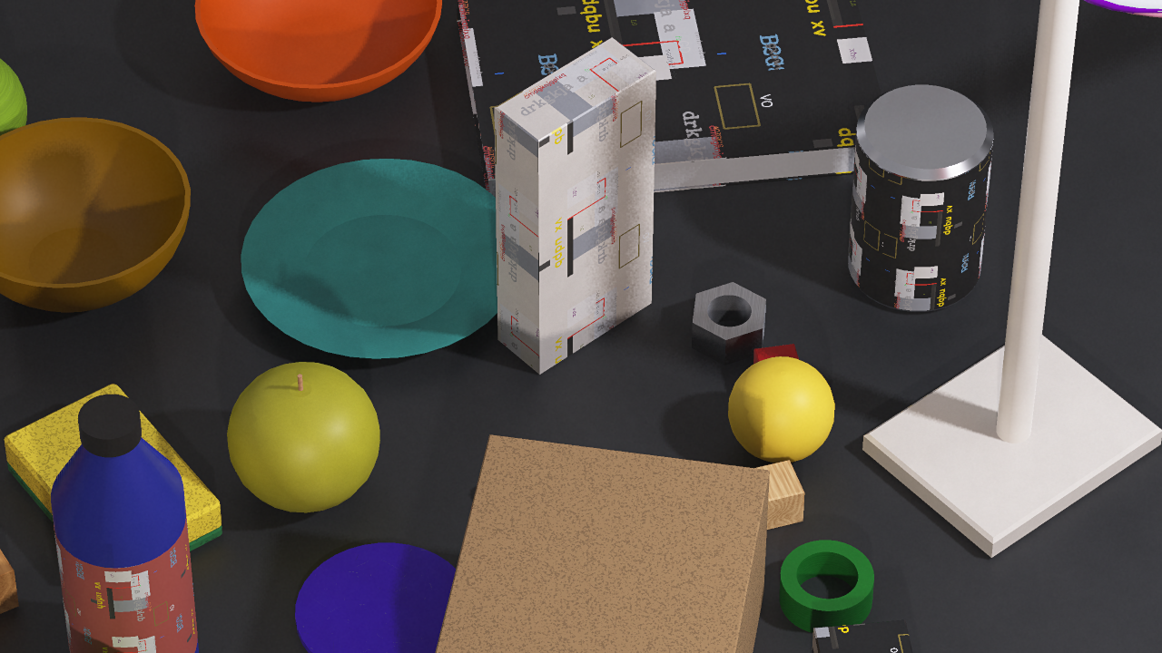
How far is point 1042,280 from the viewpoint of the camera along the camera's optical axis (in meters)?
2.287

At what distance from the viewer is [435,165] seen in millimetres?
2520

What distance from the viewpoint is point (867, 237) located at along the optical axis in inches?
95.86

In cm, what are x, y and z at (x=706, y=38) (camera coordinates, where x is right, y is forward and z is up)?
(7.3, 258.3, 16.7)

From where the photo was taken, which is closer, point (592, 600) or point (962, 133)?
point (592, 600)

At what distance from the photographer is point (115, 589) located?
219.9cm

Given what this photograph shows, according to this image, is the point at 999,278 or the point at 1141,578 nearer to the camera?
the point at 1141,578

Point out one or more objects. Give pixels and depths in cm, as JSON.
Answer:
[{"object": "nut", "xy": [728, 309], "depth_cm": 245.1}, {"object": "ball", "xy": [781, 409], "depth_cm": 234.4}]

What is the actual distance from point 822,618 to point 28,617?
41.1 centimetres

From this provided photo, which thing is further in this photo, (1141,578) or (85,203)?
(85,203)

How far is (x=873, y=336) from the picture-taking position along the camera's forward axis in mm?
2449

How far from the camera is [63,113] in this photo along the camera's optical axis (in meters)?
2.570

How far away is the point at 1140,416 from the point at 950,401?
0.333 feet

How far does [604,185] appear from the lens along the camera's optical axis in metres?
2.366

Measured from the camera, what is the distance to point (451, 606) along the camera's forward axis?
7.175ft

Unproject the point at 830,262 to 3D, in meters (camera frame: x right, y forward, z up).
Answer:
(0.139, 2.489, 0.036)

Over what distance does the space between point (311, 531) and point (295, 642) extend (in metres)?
0.076

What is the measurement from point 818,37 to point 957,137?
0.675 feet
